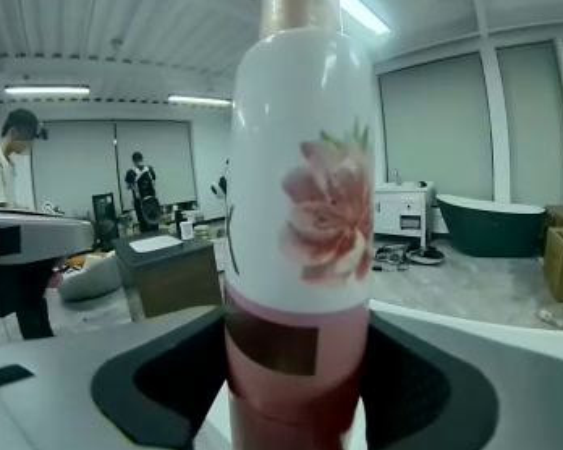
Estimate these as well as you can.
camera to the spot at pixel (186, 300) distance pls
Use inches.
Roughly 55.2 in

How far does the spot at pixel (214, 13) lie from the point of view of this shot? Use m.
Roughly 2.003 m

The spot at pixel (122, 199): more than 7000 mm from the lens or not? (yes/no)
No

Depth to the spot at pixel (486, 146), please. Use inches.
Roughly 98.5 in

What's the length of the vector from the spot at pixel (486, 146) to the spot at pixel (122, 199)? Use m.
Roughly 6.706 m

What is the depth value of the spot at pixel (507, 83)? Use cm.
Roughly 203.7 cm

